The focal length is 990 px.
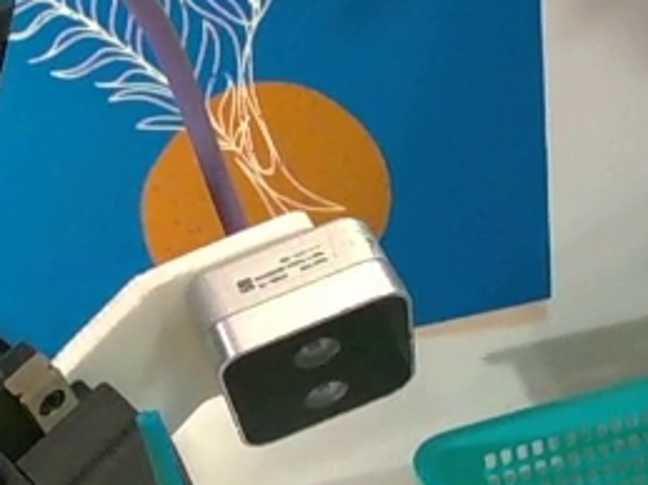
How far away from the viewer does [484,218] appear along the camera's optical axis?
2.230 feet

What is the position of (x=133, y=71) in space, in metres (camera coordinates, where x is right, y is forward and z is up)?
(-0.114, 0.580, 0.103)

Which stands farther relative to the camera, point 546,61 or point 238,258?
point 546,61

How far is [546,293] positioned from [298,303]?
0.542 metres

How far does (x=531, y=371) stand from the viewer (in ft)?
2.415

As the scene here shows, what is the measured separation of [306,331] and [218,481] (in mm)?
538

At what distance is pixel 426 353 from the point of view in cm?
70.7

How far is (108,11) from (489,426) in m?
0.337

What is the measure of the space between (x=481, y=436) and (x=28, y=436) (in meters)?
0.472

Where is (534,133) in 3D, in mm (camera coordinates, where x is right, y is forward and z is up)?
(133, 667, 71)

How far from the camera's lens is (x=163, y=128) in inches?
23.52

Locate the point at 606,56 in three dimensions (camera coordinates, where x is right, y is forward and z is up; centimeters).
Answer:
(17.6, 66.1, 11.9)

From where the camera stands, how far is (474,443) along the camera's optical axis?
1.998 ft

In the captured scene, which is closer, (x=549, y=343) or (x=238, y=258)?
(x=238, y=258)

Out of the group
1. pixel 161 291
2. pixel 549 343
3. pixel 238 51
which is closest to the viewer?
pixel 161 291

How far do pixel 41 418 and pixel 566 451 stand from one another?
1.686 ft

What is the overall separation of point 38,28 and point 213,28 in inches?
4.09

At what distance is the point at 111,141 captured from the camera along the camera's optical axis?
0.591 meters

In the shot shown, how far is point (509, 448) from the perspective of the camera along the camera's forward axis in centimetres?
61.9

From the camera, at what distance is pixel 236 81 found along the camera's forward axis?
60.0cm

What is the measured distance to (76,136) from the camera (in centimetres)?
58.5

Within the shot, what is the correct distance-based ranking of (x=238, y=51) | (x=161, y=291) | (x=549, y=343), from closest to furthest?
(x=161, y=291) → (x=238, y=51) → (x=549, y=343)
